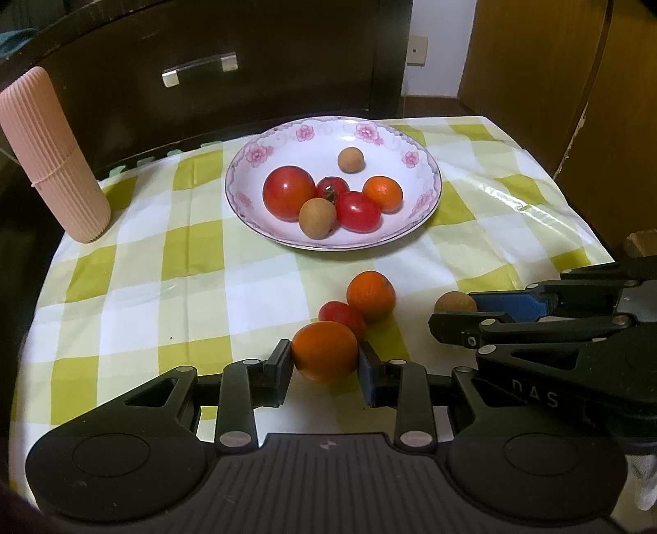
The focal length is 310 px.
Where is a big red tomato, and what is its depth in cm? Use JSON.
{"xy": [288, 188], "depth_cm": 22.4}
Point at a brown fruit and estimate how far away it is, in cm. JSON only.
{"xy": [318, 212], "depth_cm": 21.8}
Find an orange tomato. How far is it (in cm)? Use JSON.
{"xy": [382, 189], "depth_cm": 23.1}
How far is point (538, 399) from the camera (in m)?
0.073
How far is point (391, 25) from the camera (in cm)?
29.6
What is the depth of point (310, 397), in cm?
17.9
